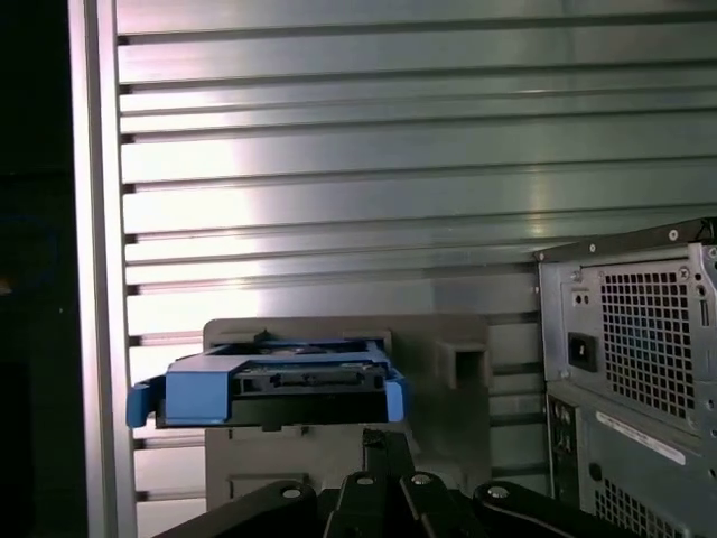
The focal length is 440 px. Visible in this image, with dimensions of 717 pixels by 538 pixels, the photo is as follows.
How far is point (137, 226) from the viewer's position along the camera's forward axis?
1.131ft

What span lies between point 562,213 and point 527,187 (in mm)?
35

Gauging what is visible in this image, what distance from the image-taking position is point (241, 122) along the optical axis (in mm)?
348

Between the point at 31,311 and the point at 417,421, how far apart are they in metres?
1.17

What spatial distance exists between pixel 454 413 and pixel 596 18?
338 mm

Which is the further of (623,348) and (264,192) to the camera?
(264,192)

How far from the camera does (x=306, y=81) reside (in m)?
0.35

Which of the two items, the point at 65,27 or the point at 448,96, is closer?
the point at 448,96

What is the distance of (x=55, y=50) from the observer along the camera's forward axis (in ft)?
3.80

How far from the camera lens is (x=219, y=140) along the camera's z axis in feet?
1.14

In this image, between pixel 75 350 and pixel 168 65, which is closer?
pixel 168 65

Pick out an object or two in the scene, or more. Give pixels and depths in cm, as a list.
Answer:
- grey holder [448,351]: 30.2 cm
- disk [277,387]: 19.0 cm

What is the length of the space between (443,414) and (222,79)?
1.031 ft

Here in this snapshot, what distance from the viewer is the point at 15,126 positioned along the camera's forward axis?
1140 mm

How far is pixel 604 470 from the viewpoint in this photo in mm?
263

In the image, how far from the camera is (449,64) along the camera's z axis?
1.157 feet

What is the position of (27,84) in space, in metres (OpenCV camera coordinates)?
(-0.870, -0.498, 1.150)

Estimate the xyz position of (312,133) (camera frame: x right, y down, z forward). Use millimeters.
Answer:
(-37, -111, 349)
